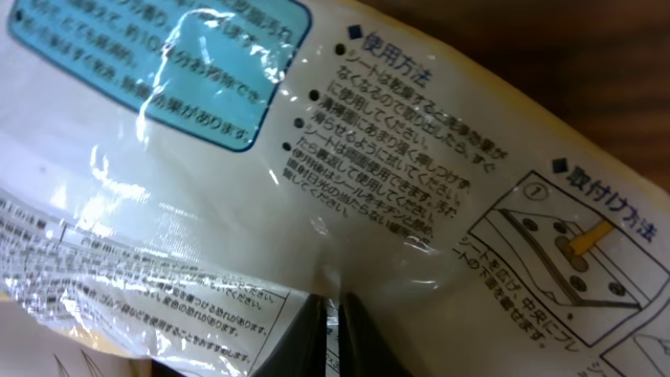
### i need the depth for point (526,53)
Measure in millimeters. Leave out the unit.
73

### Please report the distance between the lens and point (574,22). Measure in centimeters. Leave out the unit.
6.8

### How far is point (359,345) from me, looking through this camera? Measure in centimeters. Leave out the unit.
6.5

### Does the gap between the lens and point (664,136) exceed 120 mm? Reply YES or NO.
NO

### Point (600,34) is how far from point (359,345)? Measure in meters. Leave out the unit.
0.078

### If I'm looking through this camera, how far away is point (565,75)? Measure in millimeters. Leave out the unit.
72

